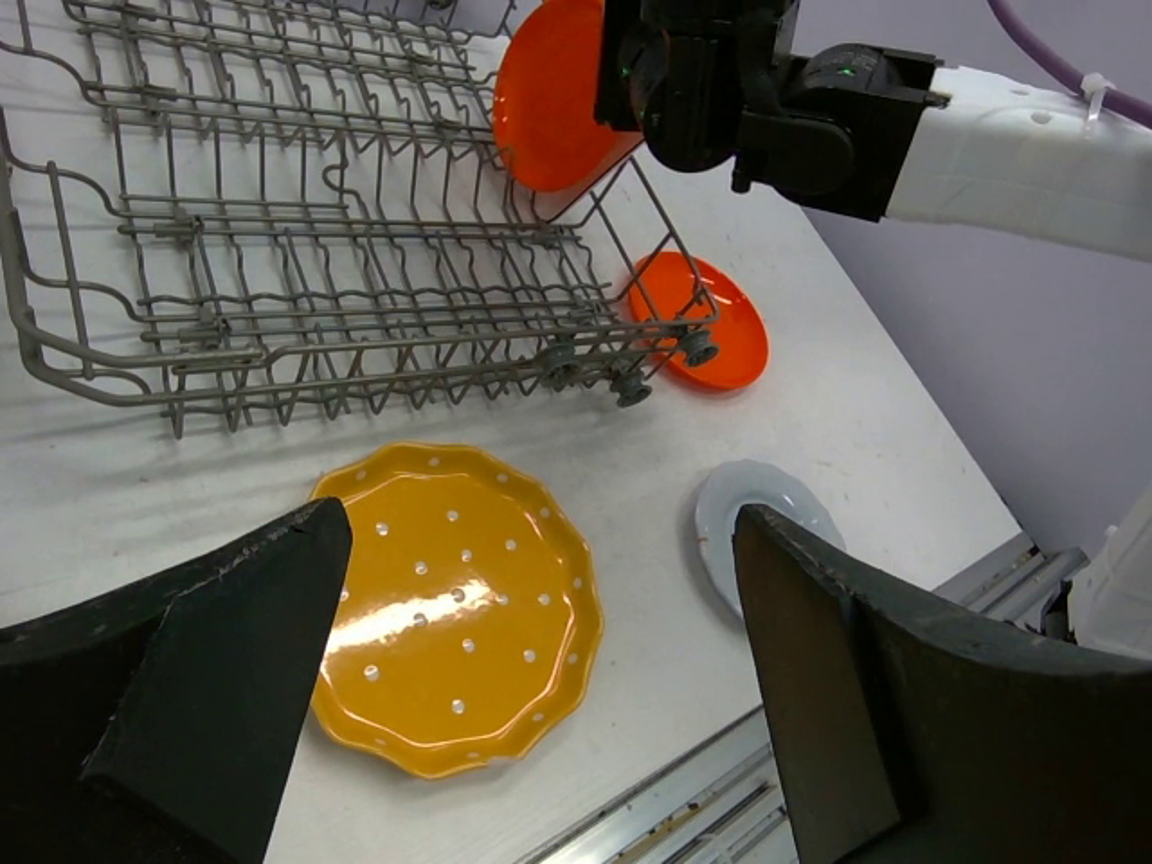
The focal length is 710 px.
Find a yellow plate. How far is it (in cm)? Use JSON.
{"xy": [470, 621], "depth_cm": 41.8}
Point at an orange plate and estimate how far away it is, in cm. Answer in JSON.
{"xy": [738, 332], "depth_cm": 67.3}
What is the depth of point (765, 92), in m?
0.319
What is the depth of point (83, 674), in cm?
7.0
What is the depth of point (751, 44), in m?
0.318
